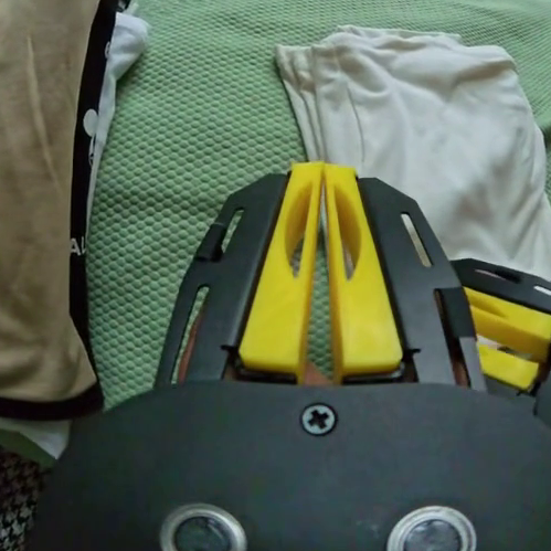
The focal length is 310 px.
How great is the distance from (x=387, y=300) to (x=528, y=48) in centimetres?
46.2

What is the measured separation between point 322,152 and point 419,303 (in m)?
0.165

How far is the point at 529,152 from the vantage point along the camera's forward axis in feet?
0.662

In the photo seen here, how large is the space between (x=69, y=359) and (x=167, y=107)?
0.183m

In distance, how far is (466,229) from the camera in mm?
214

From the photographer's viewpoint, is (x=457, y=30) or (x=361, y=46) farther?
(x=457, y=30)

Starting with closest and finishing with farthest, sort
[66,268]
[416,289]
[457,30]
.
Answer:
1. [416,289]
2. [66,268]
3. [457,30]

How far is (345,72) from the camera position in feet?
0.653

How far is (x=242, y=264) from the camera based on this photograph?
8.6cm

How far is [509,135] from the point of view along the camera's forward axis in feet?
0.662

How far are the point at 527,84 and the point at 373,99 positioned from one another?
23.5 centimetres

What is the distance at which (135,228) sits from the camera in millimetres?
203

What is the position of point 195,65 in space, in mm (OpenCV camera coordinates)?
(-70, -160, 205)

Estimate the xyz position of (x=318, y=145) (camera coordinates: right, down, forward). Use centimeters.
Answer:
(3.0, -9.4, 20.9)

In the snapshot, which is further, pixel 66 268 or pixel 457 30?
pixel 457 30

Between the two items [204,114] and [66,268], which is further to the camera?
[204,114]

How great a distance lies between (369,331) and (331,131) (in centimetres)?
17.9

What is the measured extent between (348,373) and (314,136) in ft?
0.617

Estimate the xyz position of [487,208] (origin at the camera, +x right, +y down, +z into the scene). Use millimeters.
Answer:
(175, -47, 213)

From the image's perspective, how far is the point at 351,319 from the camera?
74mm

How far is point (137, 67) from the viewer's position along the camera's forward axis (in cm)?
20.4

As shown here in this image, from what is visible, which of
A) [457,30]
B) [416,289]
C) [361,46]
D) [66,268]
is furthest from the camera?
[457,30]

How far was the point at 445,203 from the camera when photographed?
208 mm
